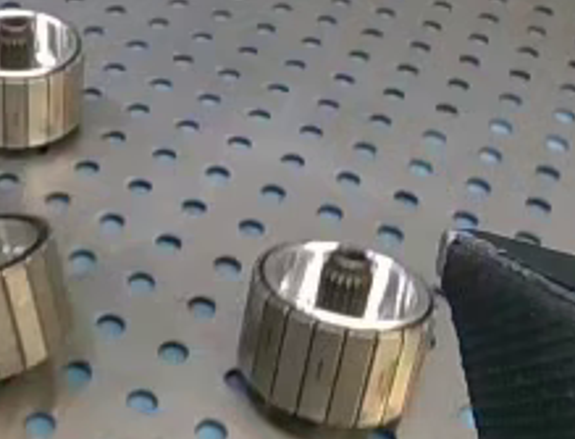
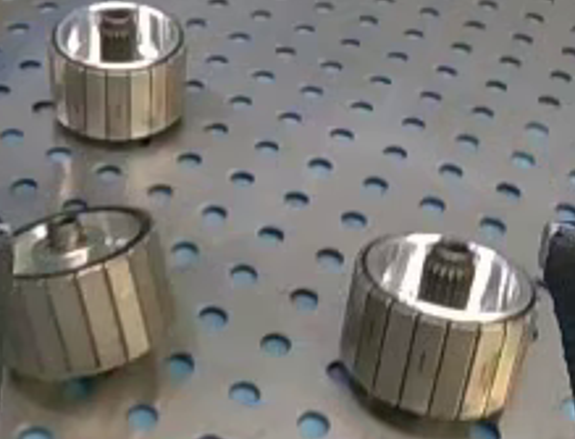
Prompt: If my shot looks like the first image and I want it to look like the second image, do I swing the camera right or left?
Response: left

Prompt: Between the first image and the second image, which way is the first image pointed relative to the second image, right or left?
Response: right

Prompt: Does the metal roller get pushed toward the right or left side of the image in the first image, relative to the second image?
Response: left

